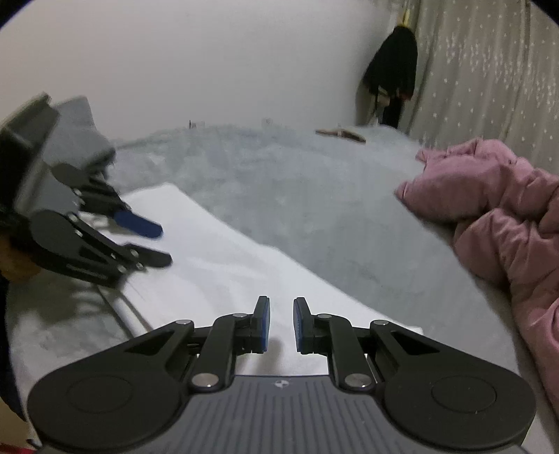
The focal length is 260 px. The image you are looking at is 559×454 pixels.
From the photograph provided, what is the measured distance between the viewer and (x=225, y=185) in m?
0.409

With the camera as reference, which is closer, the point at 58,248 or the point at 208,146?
the point at 58,248

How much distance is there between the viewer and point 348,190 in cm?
49.0

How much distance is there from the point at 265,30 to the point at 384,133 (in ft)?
3.015

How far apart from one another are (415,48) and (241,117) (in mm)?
1762

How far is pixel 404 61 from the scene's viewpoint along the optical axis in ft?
5.422

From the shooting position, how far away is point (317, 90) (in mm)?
1749

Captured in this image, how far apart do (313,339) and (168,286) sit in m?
0.160

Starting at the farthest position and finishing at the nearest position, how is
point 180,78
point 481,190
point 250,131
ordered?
point 180,78 → point 250,131 → point 481,190

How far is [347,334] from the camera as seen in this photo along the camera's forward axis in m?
0.082

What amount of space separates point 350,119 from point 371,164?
6.202ft

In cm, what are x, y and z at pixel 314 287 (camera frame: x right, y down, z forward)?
(3.1, 4.3, 24.0)

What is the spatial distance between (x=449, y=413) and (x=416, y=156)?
123.2 centimetres

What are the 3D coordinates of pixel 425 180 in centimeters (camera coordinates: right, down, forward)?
(29.2, -12.4, 45.8)

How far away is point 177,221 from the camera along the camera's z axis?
0.935ft

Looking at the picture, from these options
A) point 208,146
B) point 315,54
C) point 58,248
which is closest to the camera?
point 58,248

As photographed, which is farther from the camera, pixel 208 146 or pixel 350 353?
pixel 208 146

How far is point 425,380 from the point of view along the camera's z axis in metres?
0.050

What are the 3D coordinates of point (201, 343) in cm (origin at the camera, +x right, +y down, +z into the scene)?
(-2.7, 3.5, 8.2)

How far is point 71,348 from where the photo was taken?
0.141 meters

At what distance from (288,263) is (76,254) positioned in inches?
7.55

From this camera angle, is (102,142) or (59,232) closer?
(59,232)

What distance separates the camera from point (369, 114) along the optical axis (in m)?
2.342
